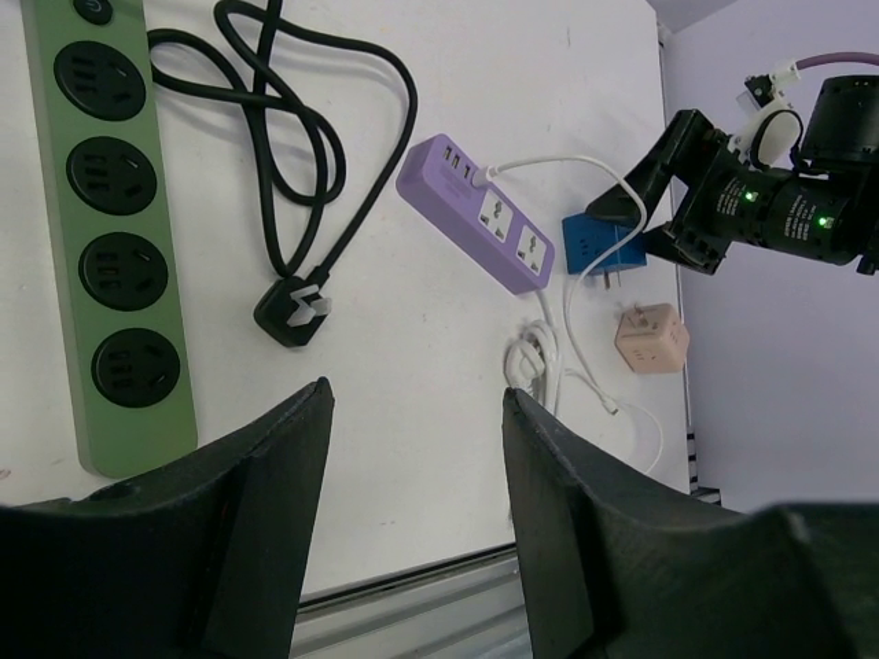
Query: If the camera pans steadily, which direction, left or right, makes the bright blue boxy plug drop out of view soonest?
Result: left
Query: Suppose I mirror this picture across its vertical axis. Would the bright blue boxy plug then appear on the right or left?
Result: left
